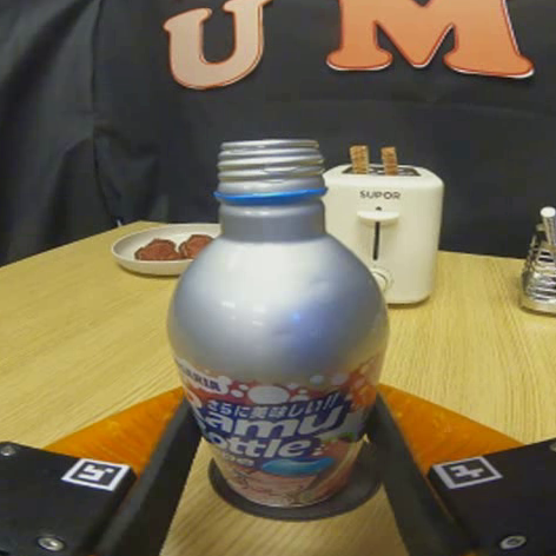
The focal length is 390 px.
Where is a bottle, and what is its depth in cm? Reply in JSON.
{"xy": [276, 310], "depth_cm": 9.2}
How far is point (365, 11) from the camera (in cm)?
56.2
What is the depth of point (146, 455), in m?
0.10
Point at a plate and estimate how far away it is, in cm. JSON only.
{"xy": [160, 269], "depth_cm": 51.9}
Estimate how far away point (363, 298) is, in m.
0.10
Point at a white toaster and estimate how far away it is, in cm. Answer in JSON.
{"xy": [381, 206], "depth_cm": 37.8}
